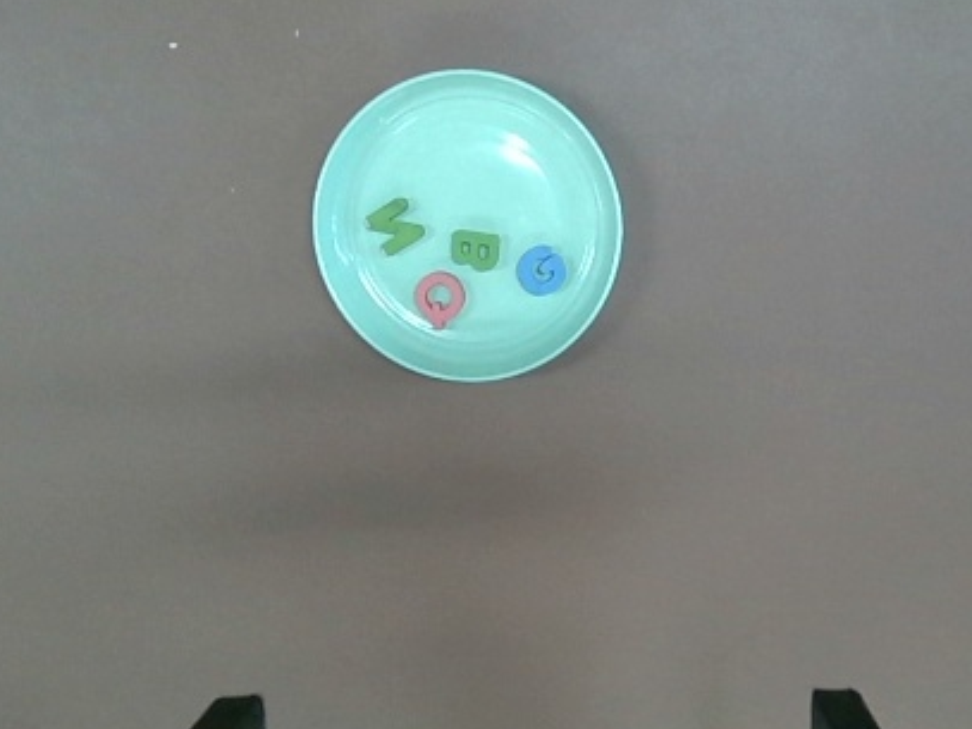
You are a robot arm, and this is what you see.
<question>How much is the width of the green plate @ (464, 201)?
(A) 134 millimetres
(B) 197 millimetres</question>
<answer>(B)</answer>
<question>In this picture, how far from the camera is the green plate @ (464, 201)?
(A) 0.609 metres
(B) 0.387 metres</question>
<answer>(A)</answer>
